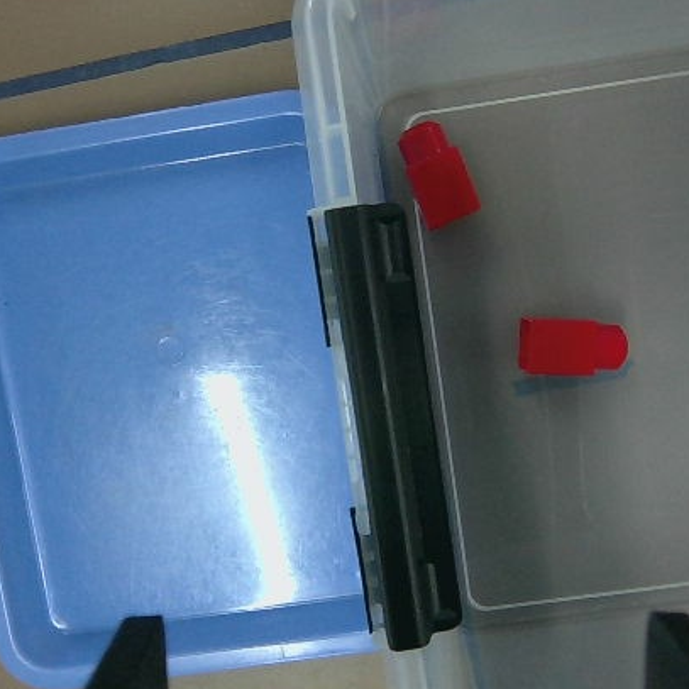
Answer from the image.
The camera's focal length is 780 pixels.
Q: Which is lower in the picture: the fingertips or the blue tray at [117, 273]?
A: the fingertips
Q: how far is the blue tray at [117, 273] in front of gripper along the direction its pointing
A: 33.1 cm
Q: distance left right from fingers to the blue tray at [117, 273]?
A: 15.6 cm to the left
